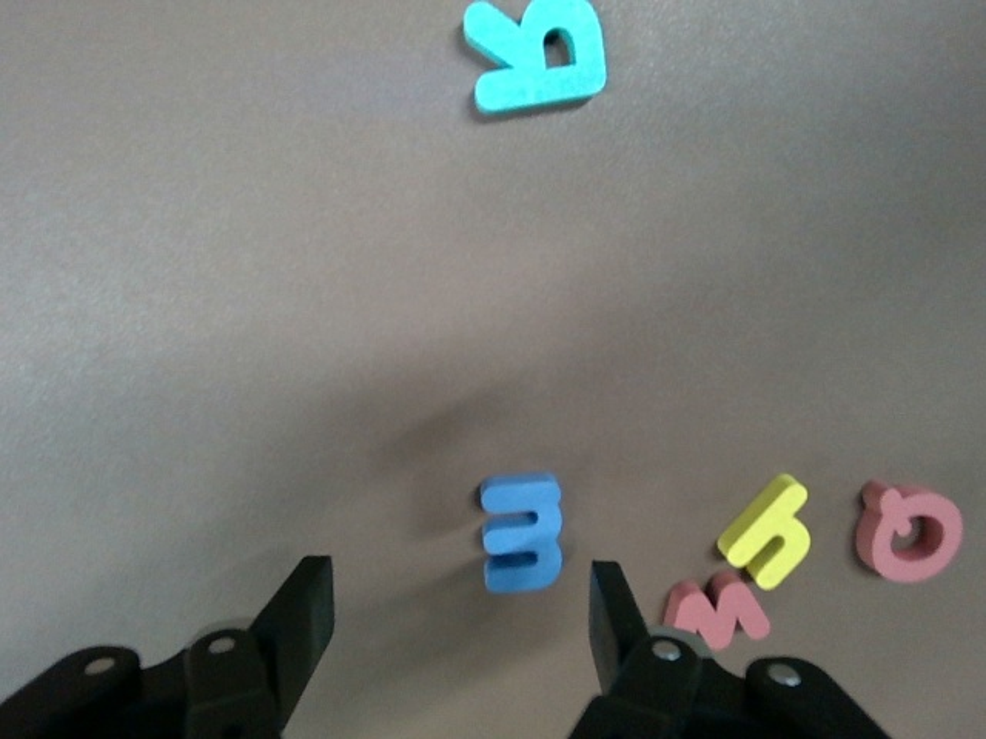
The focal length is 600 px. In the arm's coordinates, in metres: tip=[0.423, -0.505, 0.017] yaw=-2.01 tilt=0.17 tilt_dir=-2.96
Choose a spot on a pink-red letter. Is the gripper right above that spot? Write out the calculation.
Pink-red letter: pixel (891, 514)
Where the gripper would land: (457, 554)
Gap right in the image ≈ 0.143 m
Gap up in the image ≈ 0.006 m
Image right, in the arm's axes = (cos(yaw), sin(yaw)) = (cos(-2.01), sin(-2.01)) = (-0.425, -0.905)
Image up, in the arm's axes = (-sin(yaw), cos(yaw)) = (0.905, -0.425)
Move = gap right × image right + gap up × image up = 0.143 × (-0.425, -0.905) + 0.006 × (0.905, -0.425) = (-0.055, -0.132) m
Target = tip + move = (0.423, -0.505) + (-0.055, -0.132) = (0.368, -0.637) m
Distance to move = √((-0.055)² + (-0.132)²) = 0.143 m
Lined up (within 0.02 m)? 0.143 ≥ 0.02, so no
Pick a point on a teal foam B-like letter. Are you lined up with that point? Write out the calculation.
Teal foam B-like letter: pixel (526, 83)
Where the gripper would land: (457, 554)
Gap right in the image ≈ 0.023 m
Gap up in the image ≈ 0.136 m
Image right, in the arm's axes = (cos(yaw), sin(yaw)) = (cos(-2.01), sin(-2.01)) = (-0.425, -0.905)
Image up, in the arm's axes = (-sin(yaw), cos(yaw)) = (0.905, -0.425)
Move = gap right × image right + gap up × image up = 0.023 × (-0.425, -0.905) + 0.136 × (0.905, -0.425) = (0.113, -0.079) m
Target = tip + move = (0.423, -0.505) + (0.113, -0.079) = (0.536, -0.584) m
Distance to move = √(0.113² + (-0.079)²) = 0.138 m
Lined up (within 0.02 m)? 0.138 ≥ 0.02, so no
